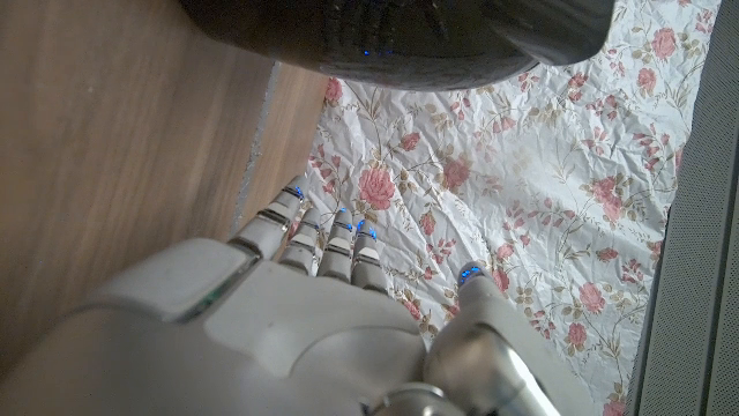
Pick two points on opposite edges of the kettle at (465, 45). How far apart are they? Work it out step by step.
Actual size ≈ 18.7 cm
Opposite edges: (234, 45), (602, 45)
Size in pixels = 602 − 234 = 368 px
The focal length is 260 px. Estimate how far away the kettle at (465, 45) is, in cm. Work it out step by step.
Depth = focal length × actual size ÷ size in pixels = 260 × 18.7 ÷ 368 = 13.2 cm
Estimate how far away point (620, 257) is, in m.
0.557
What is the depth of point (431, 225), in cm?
52.9
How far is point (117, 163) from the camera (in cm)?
11.4
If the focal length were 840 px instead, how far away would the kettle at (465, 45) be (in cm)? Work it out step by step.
Depth = focal length × actual size ÷ size in pixels = 840 × 18.7 ÷ 368 = 42.7 cm
